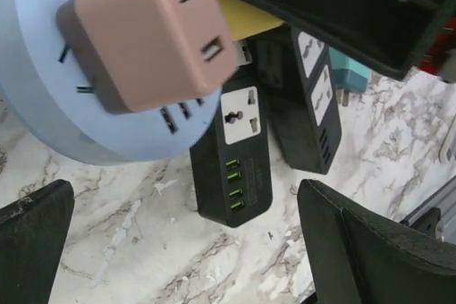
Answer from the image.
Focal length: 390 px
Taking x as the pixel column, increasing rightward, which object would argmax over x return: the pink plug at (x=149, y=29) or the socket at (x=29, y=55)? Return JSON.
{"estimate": "the pink plug"}
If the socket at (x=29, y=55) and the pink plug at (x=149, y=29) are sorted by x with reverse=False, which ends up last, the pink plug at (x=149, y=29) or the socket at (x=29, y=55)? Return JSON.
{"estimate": "the pink plug"}
